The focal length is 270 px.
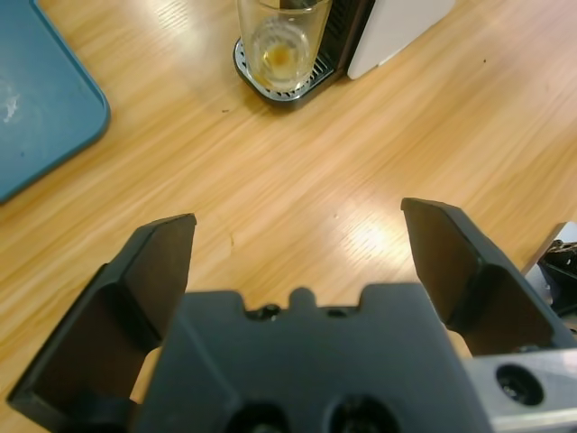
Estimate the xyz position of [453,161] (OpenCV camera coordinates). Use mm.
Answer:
(175, -80, 294)

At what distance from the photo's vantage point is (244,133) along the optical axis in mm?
270

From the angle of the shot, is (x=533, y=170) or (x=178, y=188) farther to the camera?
(x=533, y=170)

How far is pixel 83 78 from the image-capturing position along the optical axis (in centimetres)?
25.3

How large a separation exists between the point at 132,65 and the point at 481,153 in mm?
382

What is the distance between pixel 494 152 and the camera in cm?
30.2

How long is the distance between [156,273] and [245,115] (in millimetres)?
228

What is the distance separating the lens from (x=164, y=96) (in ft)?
0.87

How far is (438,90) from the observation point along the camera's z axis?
1.001 feet

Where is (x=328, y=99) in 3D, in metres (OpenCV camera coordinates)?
(0.036, -0.144, 0.287)

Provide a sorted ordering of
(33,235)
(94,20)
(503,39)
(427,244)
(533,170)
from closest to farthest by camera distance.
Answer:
(427,244)
(33,235)
(94,20)
(533,170)
(503,39)

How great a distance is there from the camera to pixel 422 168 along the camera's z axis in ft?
0.94

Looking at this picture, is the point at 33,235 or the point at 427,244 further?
the point at 33,235

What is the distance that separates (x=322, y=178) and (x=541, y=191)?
25.6 cm

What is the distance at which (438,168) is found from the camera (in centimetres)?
29.0

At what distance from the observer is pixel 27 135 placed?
0.790ft

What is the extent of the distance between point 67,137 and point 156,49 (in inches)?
4.90

